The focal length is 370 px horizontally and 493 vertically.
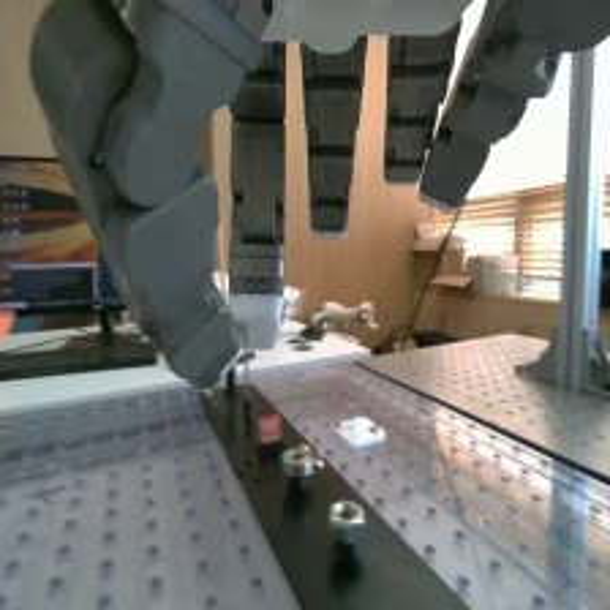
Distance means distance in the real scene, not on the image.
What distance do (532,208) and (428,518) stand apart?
9.796ft

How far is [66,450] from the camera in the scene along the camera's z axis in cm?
34.0

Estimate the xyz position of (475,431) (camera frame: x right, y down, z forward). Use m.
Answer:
(0.161, 0.094, 0.360)

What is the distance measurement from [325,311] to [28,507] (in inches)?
101.79

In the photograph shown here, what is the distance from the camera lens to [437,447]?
331 millimetres

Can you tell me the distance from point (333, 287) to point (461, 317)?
3.468 feet

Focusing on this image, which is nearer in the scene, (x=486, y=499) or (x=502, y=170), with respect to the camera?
(x=486, y=499)

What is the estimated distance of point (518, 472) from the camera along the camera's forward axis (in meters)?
0.292

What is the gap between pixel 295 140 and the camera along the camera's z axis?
2.832 metres

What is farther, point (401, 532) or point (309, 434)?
point (309, 434)

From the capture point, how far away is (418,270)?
11.341 feet

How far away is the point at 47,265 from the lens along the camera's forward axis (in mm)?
976

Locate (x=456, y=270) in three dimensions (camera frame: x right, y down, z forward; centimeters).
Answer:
(125.6, -21.1, 317.6)

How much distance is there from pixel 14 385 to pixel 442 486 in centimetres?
82.9

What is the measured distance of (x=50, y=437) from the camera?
366 millimetres

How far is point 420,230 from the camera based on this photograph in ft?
11.241

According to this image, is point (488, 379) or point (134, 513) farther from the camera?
point (488, 379)

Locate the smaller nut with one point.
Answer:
(246, 358)
